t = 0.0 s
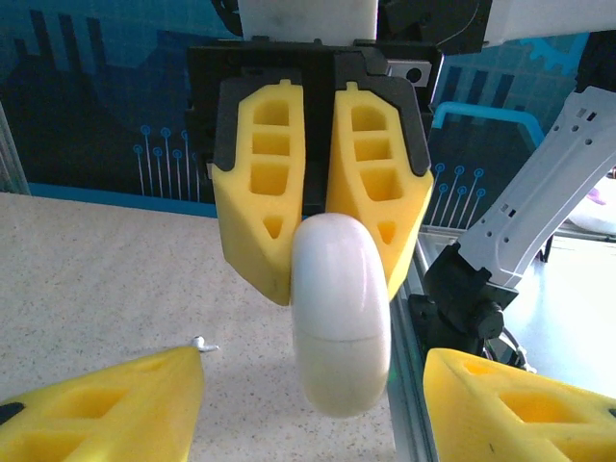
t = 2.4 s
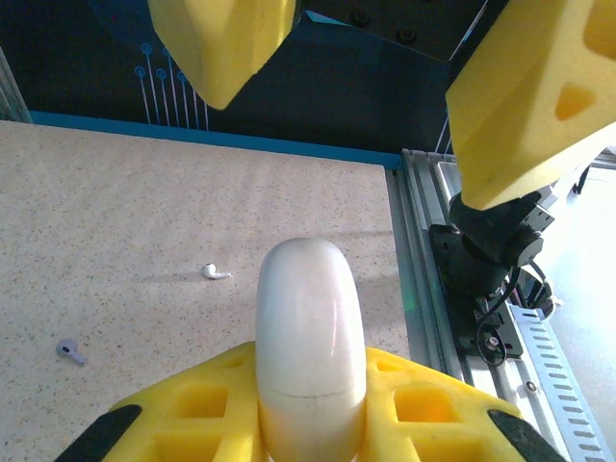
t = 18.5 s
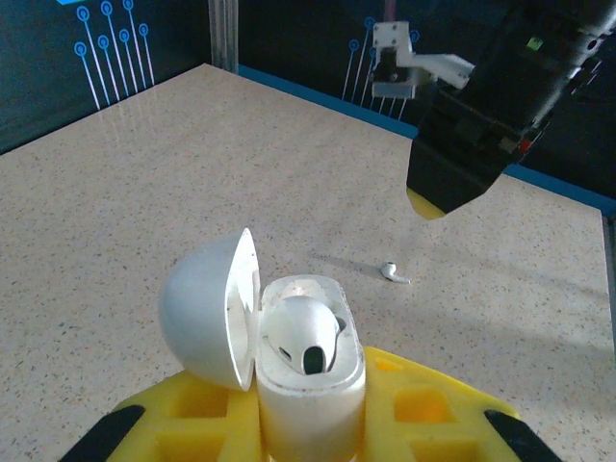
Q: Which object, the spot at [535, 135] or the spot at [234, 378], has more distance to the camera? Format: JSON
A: {"result": "spot at [535, 135]"}
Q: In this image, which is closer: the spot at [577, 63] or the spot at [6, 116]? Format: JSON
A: {"result": "spot at [577, 63]"}
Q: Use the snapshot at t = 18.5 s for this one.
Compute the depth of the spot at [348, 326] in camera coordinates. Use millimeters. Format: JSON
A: {"result_mm": 77}
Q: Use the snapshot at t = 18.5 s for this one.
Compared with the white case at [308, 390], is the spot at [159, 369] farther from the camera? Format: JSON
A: {"result": true}
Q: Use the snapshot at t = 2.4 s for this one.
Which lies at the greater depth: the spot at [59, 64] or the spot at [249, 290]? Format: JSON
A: {"result": "spot at [59, 64]"}
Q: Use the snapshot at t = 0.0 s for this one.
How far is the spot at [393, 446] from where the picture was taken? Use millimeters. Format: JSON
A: {"result_mm": 378}
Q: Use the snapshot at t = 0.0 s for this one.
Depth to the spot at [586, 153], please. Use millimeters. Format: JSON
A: {"result_mm": 324}
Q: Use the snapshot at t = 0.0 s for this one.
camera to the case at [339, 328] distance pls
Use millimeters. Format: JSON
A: {"result_mm": 73}
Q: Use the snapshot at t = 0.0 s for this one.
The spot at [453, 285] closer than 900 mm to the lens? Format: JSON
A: {"result": true}
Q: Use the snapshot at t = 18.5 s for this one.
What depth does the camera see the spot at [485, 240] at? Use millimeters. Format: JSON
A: {"result_mm": 453}
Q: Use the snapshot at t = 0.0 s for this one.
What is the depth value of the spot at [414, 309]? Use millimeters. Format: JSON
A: {"result_mm": 536}
